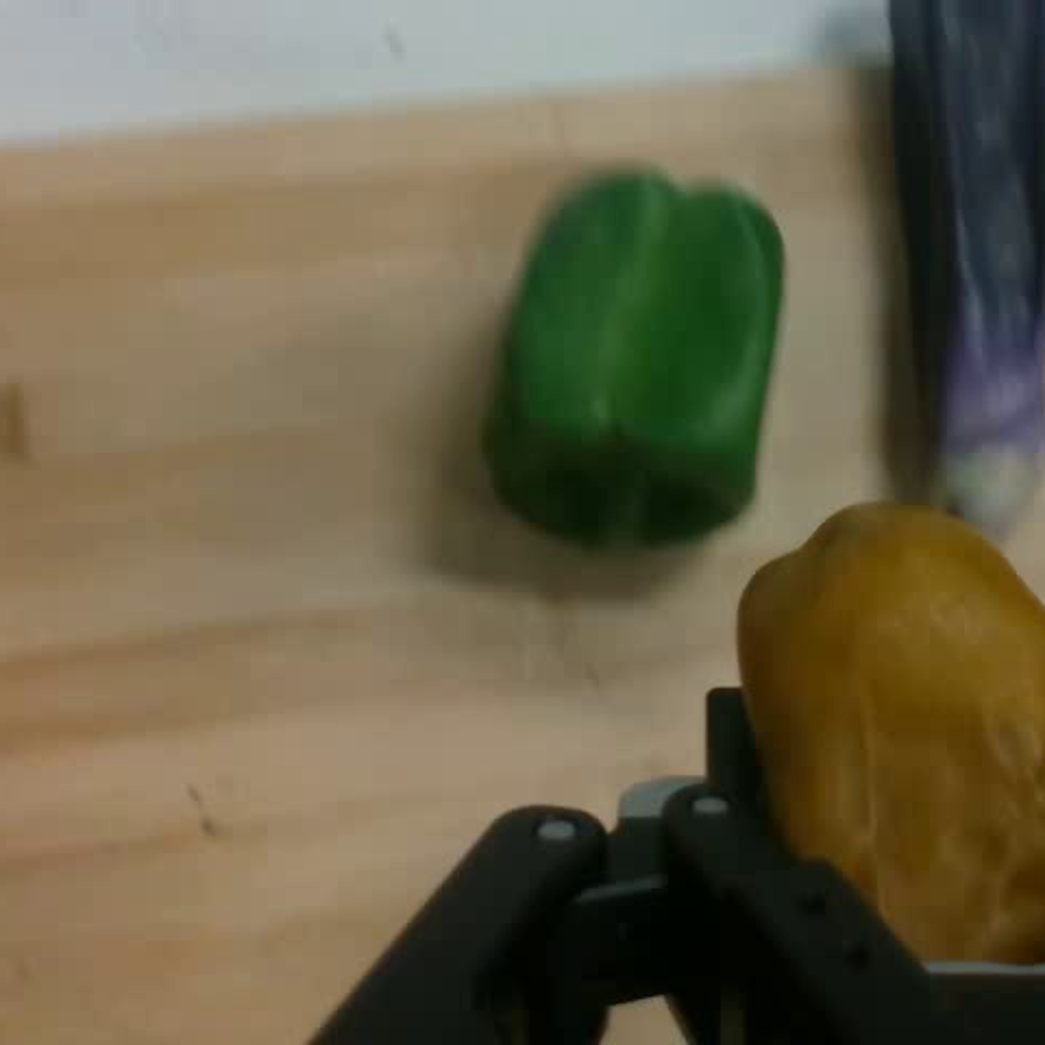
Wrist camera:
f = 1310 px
Looking at this picture, how long is the pepper near (625, 419)? No need to be exact. Reply in plain English. Answer: Around 9 cm long.
To pick up the pepper near (625, 419), how wide is it across? No need to be exact. Reply in plain English. Answer: I'd estimate 6 cm.
Estimate the distance between the camera and the wooden cutting board. No need to be exact. Reply in plain English. Answer: 32 cm from the camera.
